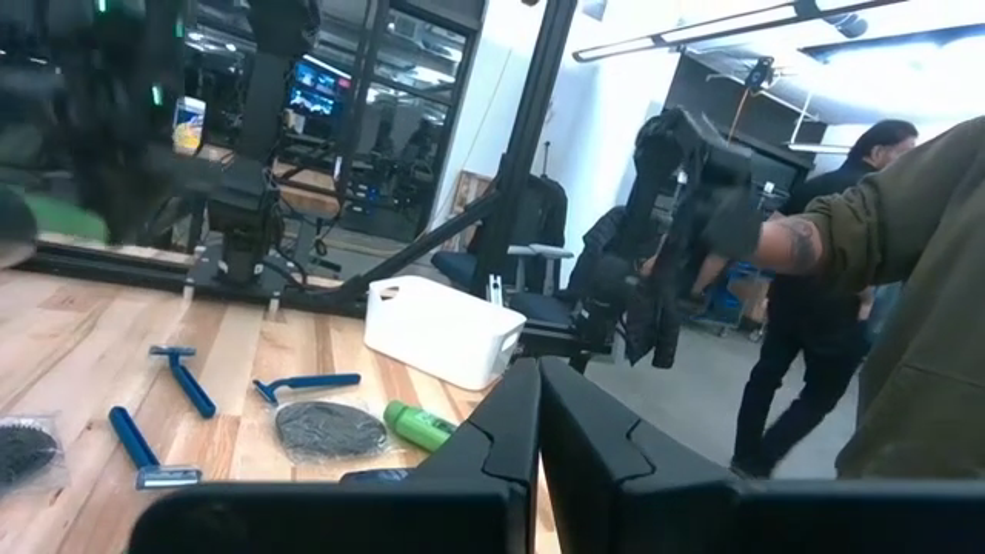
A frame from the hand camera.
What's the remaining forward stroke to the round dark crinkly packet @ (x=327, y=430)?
Something like 0.285m.
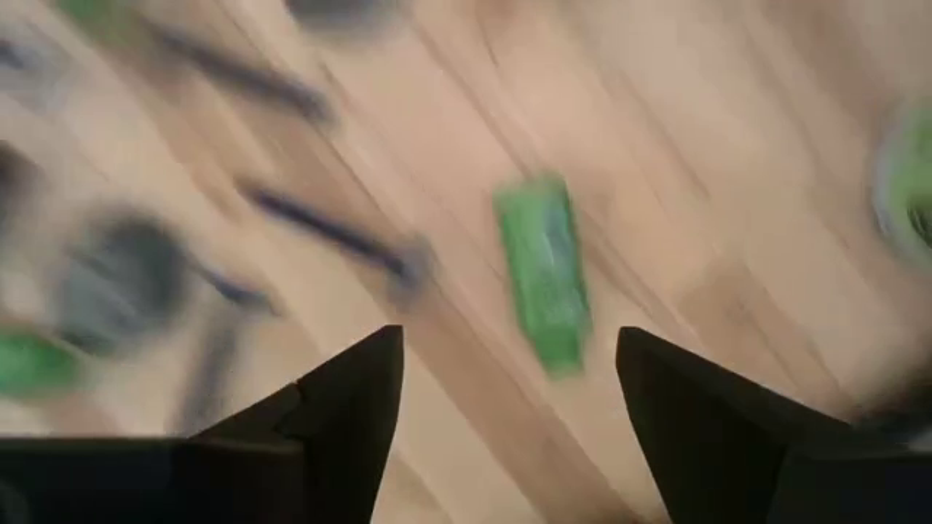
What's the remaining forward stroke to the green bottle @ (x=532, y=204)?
Something like 0.152m.
